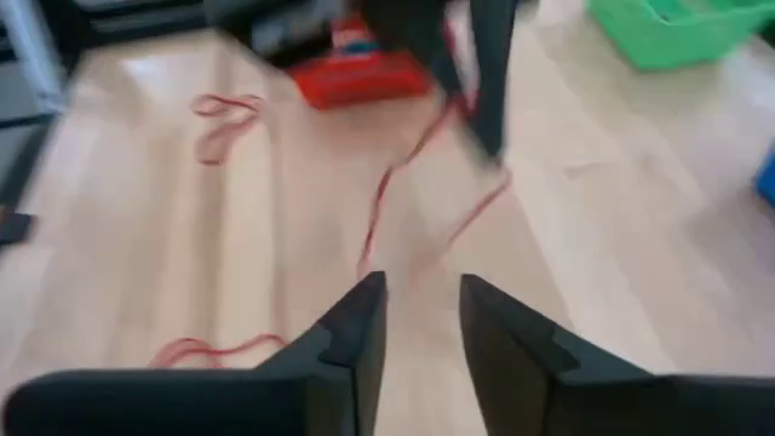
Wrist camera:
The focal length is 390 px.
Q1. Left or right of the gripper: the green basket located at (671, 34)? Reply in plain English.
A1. The side of the gripper that the green basket located at (671, 34) is on is the right.

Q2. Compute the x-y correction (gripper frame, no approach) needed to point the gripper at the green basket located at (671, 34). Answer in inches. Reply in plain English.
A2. Aligning the claw with the green basket located at (671, 34) in the gripper frame takes 9.2 in to the right and 3.5 in up.

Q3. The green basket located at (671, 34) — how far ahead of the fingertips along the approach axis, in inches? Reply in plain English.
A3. Projected onto the approach axis, the distance from the fingertips to the green basket located at (671, 34) comes to 10.9 in.

